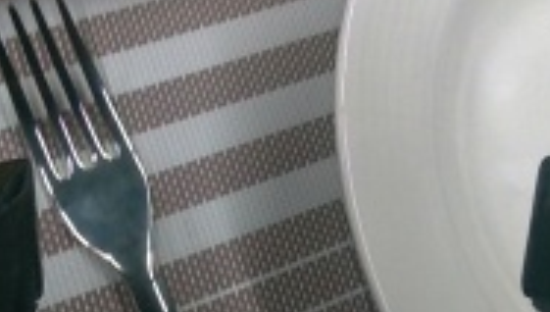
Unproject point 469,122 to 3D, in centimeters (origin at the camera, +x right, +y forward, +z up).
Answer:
(5.3, 18.2, 0.9)

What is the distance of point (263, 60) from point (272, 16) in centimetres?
1.4

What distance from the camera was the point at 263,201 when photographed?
17.1cm

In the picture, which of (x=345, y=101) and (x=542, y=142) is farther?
(x=542, y=142)

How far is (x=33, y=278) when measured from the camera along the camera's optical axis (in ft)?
0.296

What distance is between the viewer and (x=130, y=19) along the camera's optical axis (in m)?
0.169

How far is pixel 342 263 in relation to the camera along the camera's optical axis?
0.575 ft

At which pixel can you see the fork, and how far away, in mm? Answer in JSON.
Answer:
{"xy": [110, 242], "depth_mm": 156}

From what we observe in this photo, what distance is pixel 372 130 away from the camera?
5.84 inches

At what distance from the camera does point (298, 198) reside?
0.175 meters

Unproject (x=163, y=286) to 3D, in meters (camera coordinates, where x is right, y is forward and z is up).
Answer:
(-0.028, 0.157, -0.032)

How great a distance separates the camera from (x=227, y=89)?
0.174m

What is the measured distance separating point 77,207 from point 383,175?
0.074 m

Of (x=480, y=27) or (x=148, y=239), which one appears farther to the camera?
(x=480, y=27)

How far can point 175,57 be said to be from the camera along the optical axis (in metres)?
0.171

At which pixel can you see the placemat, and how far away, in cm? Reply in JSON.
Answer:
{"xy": [263, 166], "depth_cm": 17.3}

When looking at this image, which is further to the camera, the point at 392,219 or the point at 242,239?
the point at 242,239

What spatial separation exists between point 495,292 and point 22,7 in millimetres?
145

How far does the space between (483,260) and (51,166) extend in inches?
4.51
